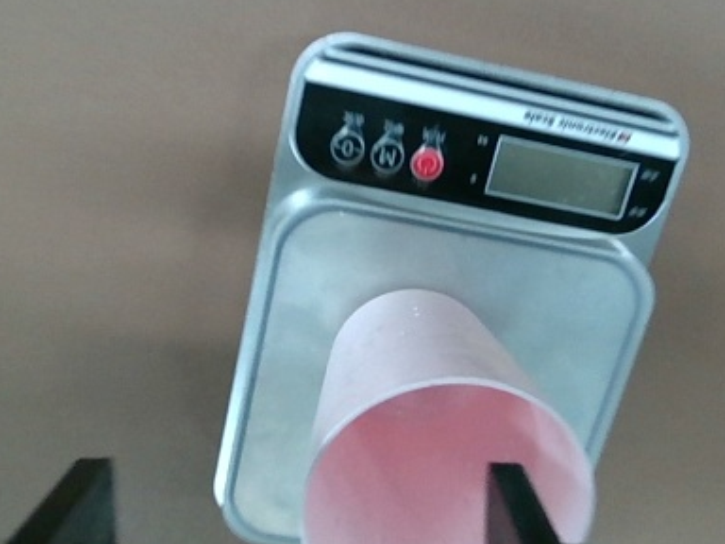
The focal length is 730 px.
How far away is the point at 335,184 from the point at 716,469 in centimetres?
23.0

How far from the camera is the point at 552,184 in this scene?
0.888 feet

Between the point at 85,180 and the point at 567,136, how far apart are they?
7.06 inches

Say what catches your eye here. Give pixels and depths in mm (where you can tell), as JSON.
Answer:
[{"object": "small silver kitchen scale", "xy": [361, 297], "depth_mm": 267}, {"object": "pink cup", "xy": [427, 391]}]

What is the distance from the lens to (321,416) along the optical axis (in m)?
0.211

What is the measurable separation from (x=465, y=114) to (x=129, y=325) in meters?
0.157

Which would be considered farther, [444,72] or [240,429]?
[240,429]

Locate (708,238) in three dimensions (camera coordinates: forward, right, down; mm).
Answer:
(303, 143, -14)

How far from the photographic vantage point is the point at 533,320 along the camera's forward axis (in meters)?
0.277

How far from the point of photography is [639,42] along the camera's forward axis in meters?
0.270

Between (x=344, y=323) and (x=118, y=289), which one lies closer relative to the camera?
(x=344, y=323)

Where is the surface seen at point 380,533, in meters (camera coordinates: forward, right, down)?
(0.216, 0.005, 0.075)

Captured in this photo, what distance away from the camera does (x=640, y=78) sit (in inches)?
10.83

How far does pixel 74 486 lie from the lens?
0.464ft

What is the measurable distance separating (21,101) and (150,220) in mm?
63

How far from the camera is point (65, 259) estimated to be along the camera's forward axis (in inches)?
11.12

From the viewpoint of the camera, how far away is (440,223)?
0.855 ft

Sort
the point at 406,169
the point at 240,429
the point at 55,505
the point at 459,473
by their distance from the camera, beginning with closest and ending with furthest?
the point at 55,505 → the point at 459,473 → the point at 406,169 → the point at 240,429
